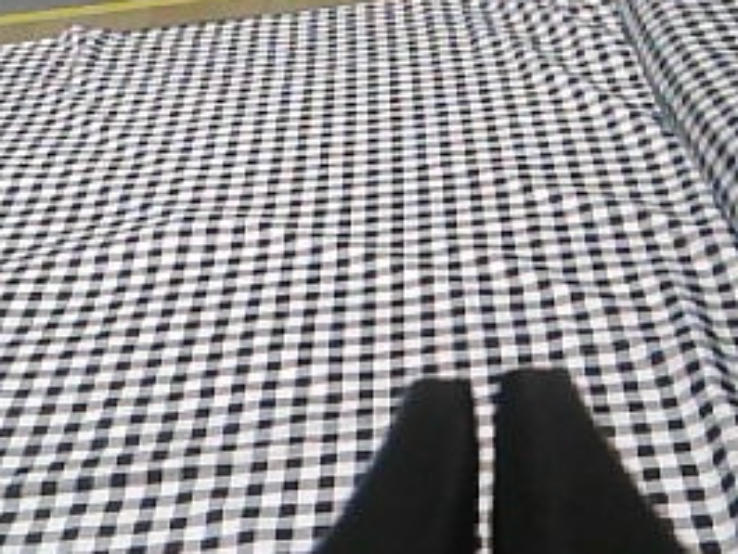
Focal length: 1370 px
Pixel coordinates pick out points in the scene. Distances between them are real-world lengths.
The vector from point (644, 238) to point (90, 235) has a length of 44 cm.
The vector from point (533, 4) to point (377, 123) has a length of 29 cm.
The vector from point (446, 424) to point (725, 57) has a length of 106 cm.
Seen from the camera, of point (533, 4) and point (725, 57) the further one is point (533, 4).
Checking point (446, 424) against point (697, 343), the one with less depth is point (446, 424).
